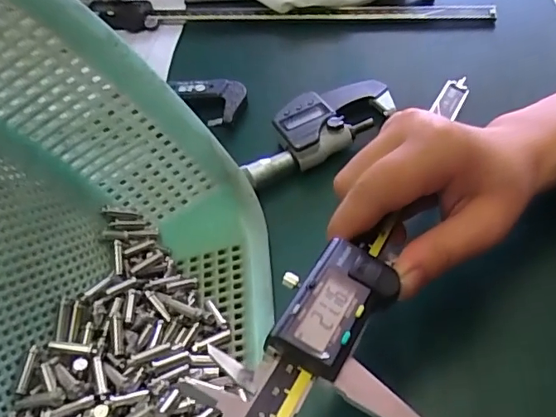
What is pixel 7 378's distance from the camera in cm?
23.4

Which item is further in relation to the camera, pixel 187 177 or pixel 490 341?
pixel 490 341

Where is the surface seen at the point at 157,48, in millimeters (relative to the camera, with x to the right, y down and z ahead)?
(-101, -137, 462)

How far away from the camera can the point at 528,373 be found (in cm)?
33.0

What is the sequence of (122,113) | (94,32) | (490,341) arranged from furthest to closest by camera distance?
(490,341)
(122,113)
(94,32)

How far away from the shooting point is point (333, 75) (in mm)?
464

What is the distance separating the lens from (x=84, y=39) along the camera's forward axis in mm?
241

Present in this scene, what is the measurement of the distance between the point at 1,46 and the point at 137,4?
28.1 centimetres

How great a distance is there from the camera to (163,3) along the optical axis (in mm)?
496

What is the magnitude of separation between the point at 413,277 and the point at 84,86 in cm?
17.8

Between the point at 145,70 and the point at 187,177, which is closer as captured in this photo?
the point at 145,70

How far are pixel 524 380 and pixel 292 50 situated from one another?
32.9 centimetres

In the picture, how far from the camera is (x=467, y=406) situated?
1.110 feet

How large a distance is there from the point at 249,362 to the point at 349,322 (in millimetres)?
96

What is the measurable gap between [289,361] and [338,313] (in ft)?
0.087

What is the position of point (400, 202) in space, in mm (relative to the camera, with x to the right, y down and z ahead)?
(55, -2, 221)

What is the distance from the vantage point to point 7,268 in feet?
0.794

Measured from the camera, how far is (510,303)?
13.12 inches

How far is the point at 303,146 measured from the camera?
338mm

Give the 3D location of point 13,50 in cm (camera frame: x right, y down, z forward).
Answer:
(-11.1, -6.7, 23.7)

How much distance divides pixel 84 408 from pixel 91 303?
2.07 inches

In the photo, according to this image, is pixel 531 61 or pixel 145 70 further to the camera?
pixel 531 61

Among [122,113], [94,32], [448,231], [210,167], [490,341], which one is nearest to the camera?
[448,231]
